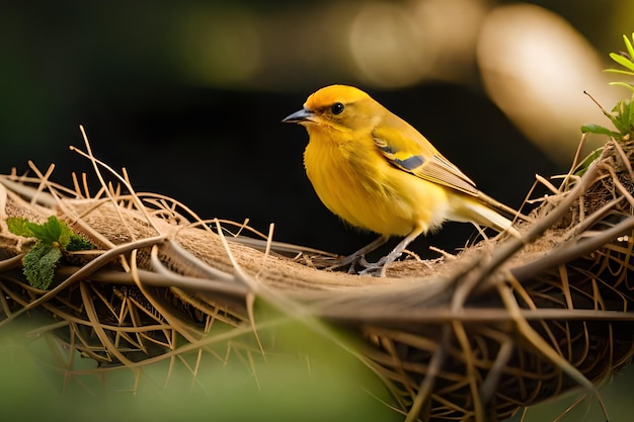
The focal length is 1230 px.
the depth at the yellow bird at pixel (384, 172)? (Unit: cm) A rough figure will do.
55 cm
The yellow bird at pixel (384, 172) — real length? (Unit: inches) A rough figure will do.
5 in
